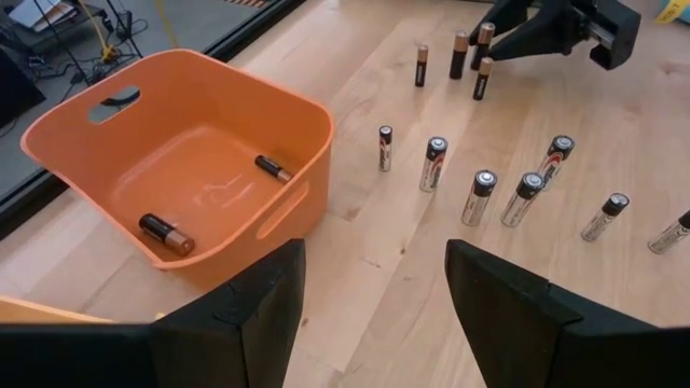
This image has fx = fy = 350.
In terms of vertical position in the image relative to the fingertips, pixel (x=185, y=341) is further down.
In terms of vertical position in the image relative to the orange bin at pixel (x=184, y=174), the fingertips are further down.
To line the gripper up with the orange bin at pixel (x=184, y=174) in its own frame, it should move 16 cm to the left and 3 cm down.
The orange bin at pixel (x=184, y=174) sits 26 cm from the gripper's fingertips.
